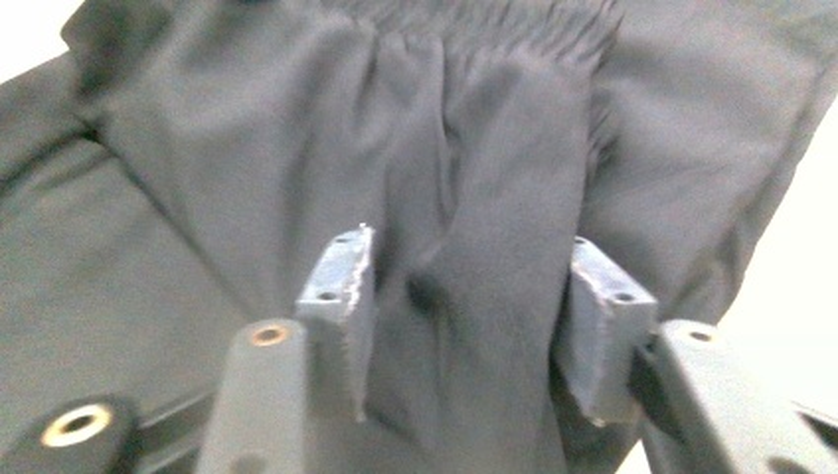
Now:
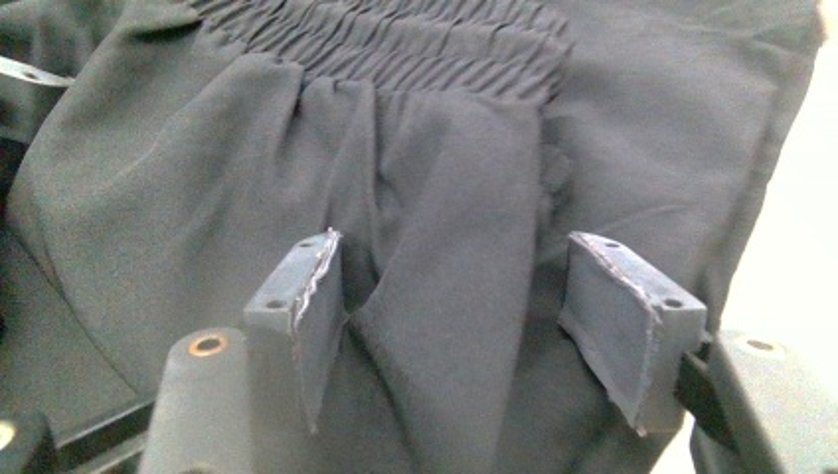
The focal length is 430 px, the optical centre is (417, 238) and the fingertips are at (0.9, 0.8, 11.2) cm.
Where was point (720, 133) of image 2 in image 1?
[761, 107]
